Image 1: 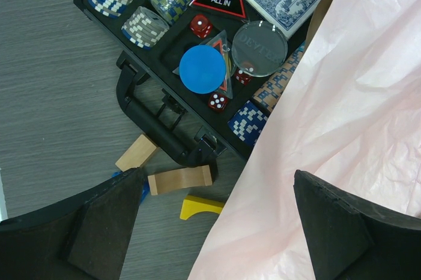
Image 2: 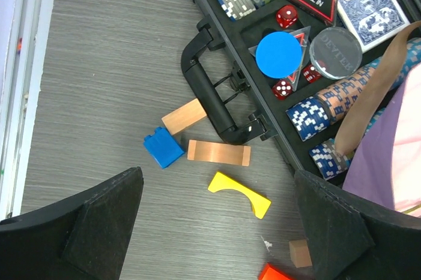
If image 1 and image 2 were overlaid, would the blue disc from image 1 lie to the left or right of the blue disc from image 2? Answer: left
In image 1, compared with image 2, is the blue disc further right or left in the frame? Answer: left
